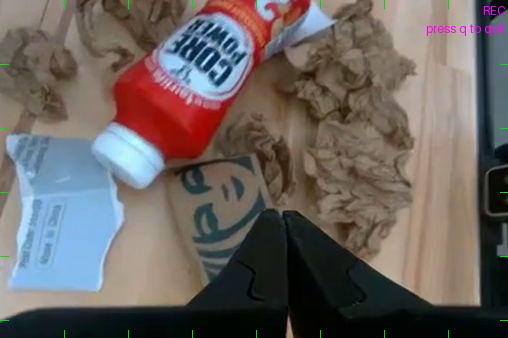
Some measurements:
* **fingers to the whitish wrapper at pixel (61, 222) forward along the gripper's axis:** 10.4 cm
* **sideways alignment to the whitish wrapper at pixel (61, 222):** 12.1 cm to the left
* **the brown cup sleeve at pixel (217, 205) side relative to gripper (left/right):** Left
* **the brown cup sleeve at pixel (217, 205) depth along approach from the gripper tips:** 12.7 cm
